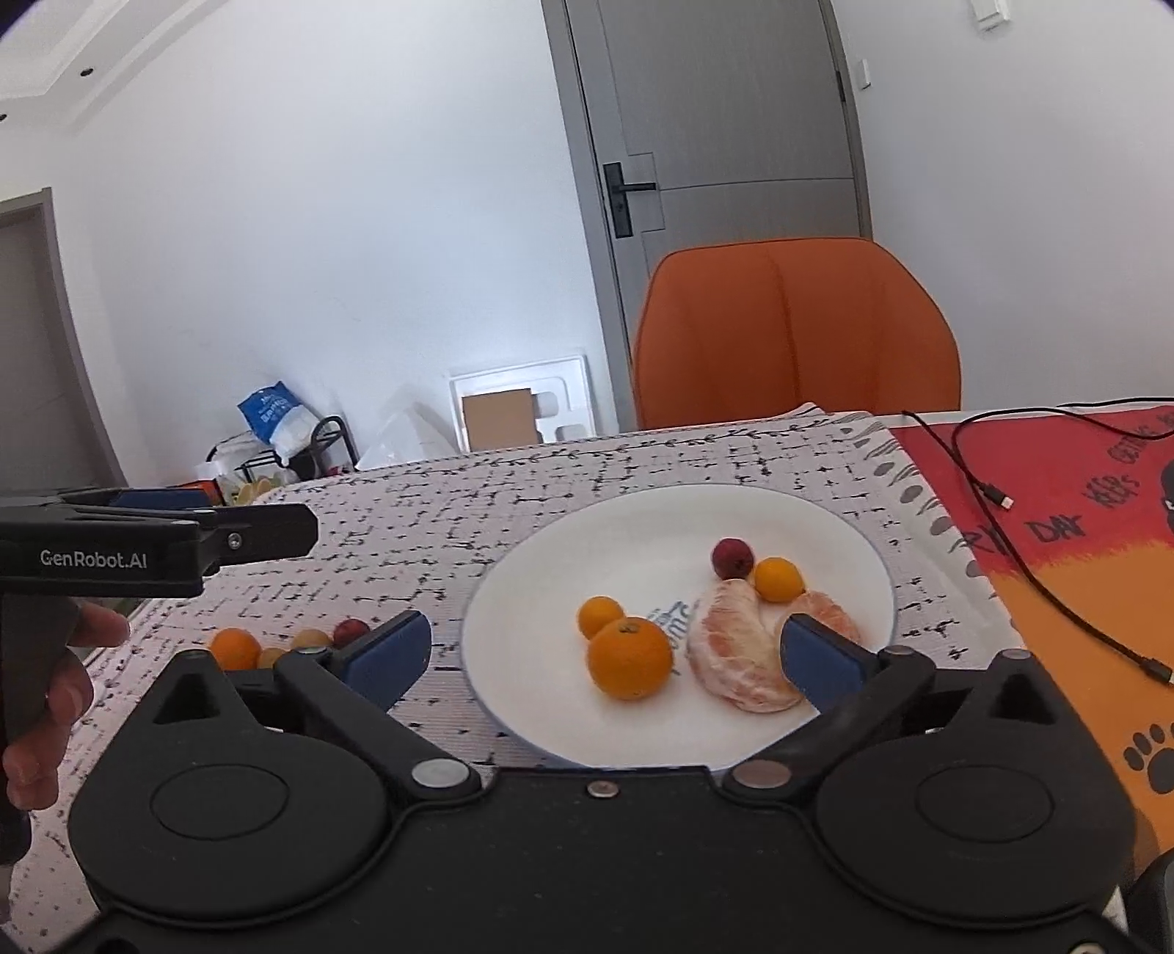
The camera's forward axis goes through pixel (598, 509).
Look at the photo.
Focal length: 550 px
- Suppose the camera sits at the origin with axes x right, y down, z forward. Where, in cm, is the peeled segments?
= (6.1, 7.5, 22.8)
